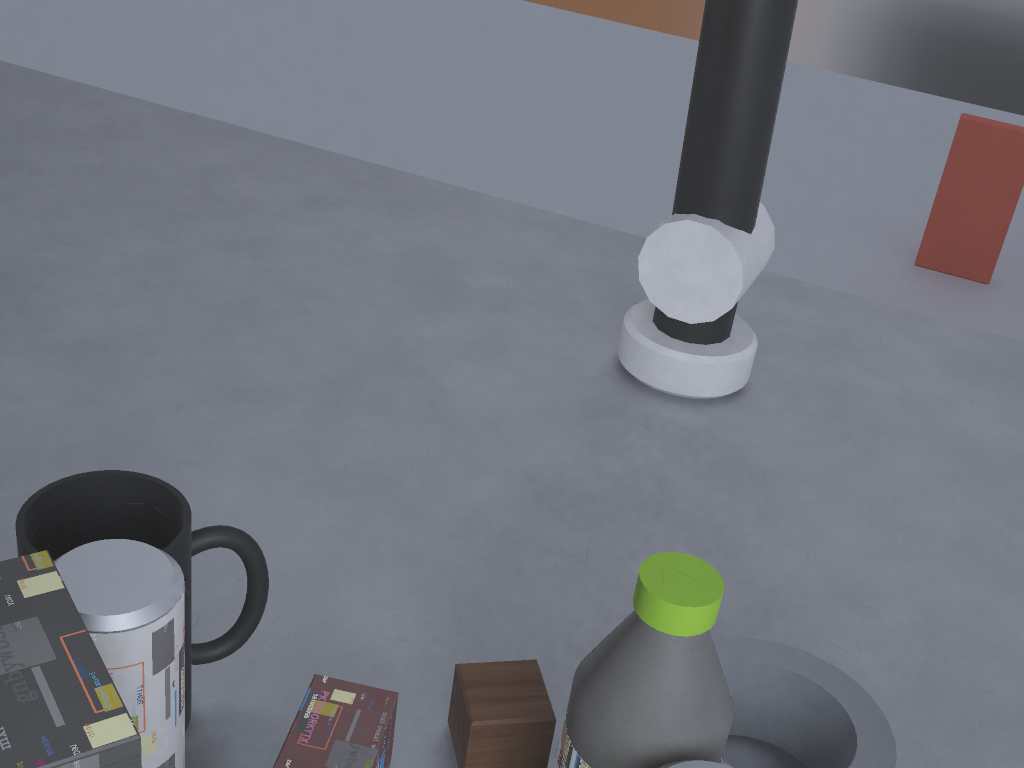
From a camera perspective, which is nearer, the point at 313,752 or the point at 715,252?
the point at 313,752

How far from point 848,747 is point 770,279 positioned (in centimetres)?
59.0

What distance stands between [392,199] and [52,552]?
646mm

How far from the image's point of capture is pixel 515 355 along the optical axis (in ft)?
3.115

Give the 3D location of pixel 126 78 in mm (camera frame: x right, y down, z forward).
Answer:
(-1085, -860, 3652)

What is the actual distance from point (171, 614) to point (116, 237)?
0.614 m

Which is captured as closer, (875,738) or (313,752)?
(313,752)

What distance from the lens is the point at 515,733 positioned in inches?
23.00

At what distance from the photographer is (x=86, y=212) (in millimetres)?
1065

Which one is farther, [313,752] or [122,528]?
[122,528]

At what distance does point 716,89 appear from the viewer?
0.839 metres

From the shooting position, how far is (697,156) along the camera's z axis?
865 mm

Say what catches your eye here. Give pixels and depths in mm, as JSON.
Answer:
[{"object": "bottle", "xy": [653, 677], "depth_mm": 452}]

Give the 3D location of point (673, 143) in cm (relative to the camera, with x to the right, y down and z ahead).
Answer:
(46.9, -69.8, 376.4)

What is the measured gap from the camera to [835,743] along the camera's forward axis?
2.001ft

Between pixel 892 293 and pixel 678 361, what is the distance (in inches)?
89.83

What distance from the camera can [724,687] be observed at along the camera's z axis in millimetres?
470

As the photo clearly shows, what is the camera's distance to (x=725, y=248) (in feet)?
2.850
